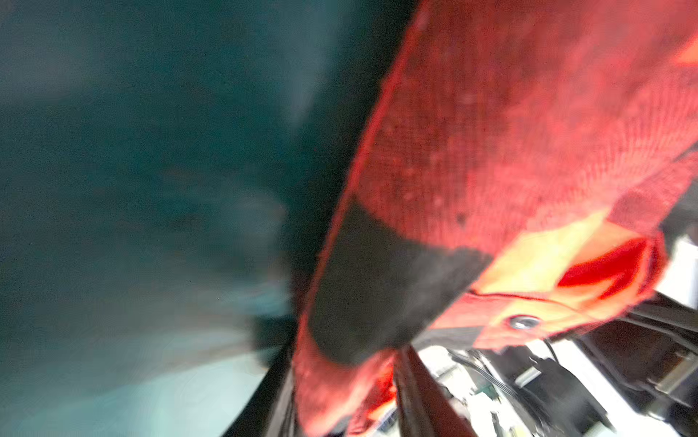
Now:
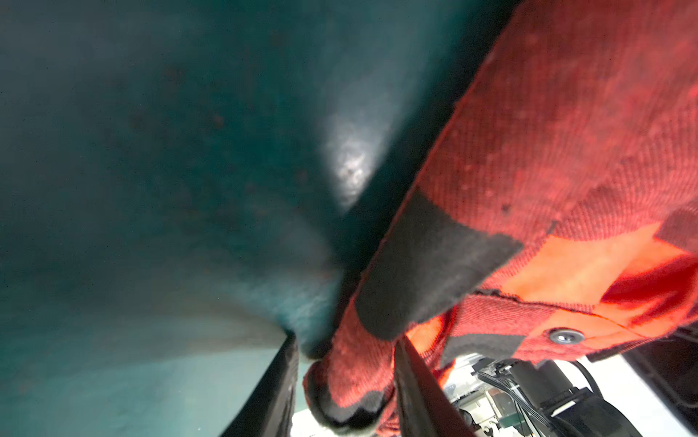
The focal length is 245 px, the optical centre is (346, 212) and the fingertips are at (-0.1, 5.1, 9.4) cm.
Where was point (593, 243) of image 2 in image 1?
[546, 233]
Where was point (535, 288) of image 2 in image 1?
[491, 280]
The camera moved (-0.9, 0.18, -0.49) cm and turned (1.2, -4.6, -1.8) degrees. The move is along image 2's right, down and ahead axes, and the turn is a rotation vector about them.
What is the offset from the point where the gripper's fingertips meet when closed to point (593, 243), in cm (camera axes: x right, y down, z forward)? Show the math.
Match in image 1: (546, 233)
Lens distortion: small, but non-square pixels can throw off triangulation
Estimated depth ≈ 7.9 cm
Right of the camera = (x − centre x) × depth / focal length = (593 − 346) × 7.9 / 245 = 8.0 cm
Down from the camera = (y − centre y) × depth / focal length = (243 − 212) × 7.9 / 245 = 1.0 cm
Offset = (right, down, depth) − fingertips = (8.0, 1.0, 7.9) − (-0.1, 5.1, 9.4) = (8.1, -4.1, -1.5) cm
Would the fingertips close on that exact spot? no
